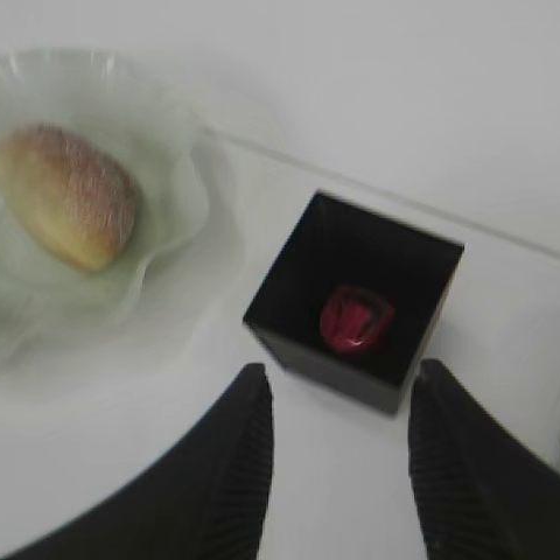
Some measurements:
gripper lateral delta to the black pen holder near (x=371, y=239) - Right: 1.9 centimetres
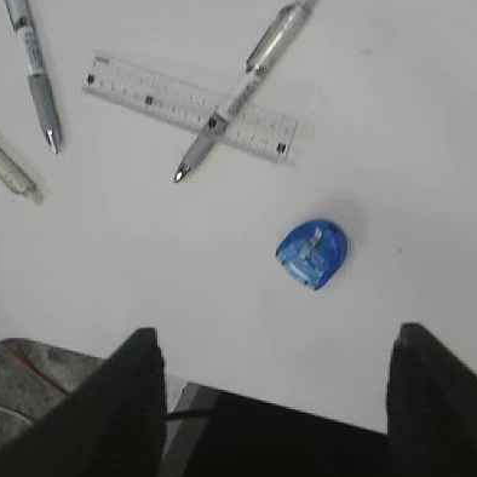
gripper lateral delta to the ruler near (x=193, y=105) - Left: 4.7 centimetres
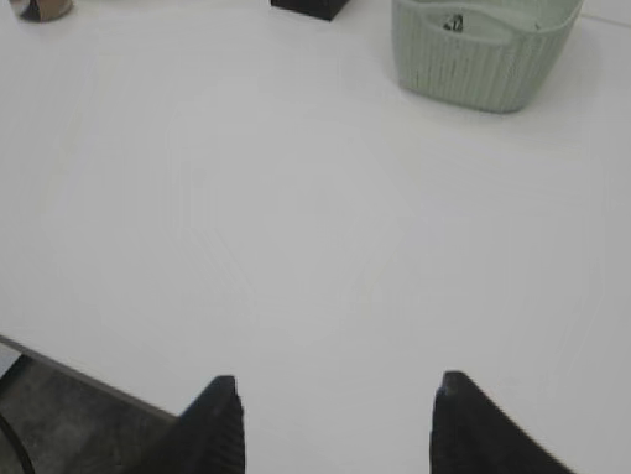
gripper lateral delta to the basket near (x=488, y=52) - Right: 12.9 centimetres
